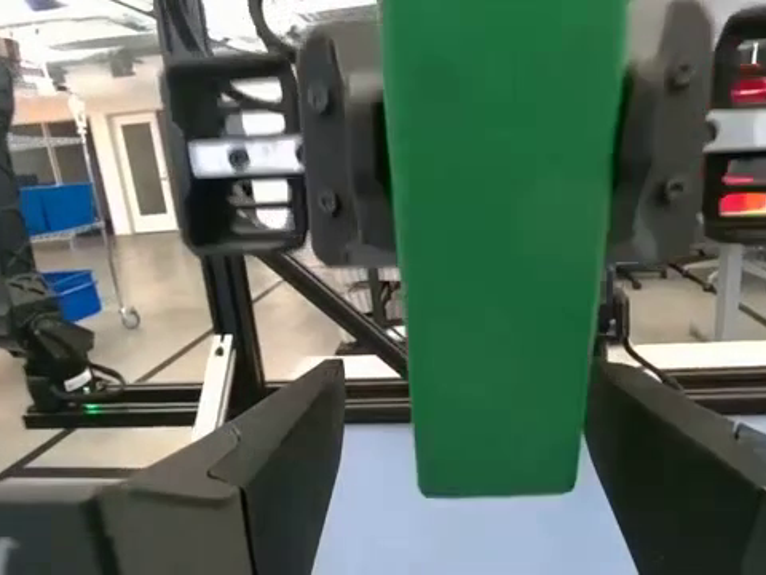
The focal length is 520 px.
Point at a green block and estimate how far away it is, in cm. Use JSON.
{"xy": [501, 69], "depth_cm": 6.0}
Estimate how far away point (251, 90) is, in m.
0.16
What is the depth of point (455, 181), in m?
0.07
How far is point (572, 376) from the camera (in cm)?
7.5
